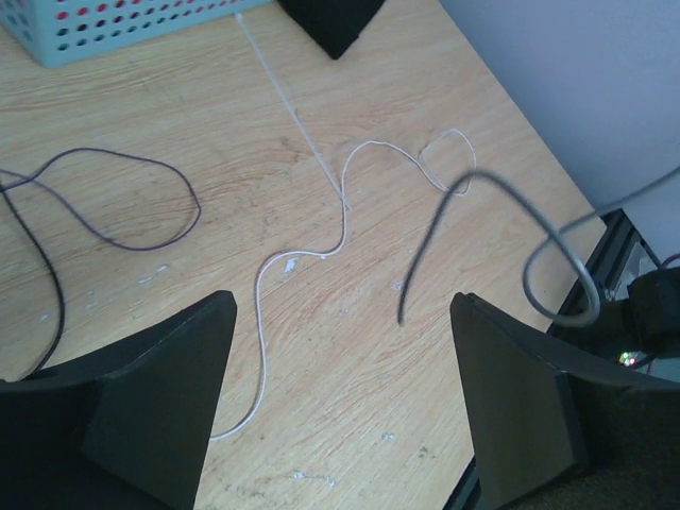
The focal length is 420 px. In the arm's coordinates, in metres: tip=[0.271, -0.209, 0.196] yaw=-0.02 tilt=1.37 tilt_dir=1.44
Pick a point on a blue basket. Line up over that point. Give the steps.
Blue basket: at (60, 32)
Going straight down, the gripper lands at: (209, 386)
Offset right in the picture ≈ -0.152 m
Offset up in the picture ≈ 0.231 m
Picture right, in the arm's axes = (cos(yaw), sin(yaw)) = (cos(-0.02), sin(-0.02)) = (1.000, -0.020)
Picture up, in the arm's axes = (-sin(yaw), cos(yaw)) = (0.020, 1.000)
Move = offset right × picture right + offset up × picture up = -0.152 × (1.000, -0.020) + 0.231 × (0.020, 1.000) = (-0.147, 0.234) m
Target = tip + move = (0.271, -0.209) + (-0.147, 0.234) = (0.124, 0.025) m
Distance to move = √((-0.147)² + 0.234²) = 0.276 m
Lined up before moving (within 0.02 m)? 0.276 ≥ 0.02, so no
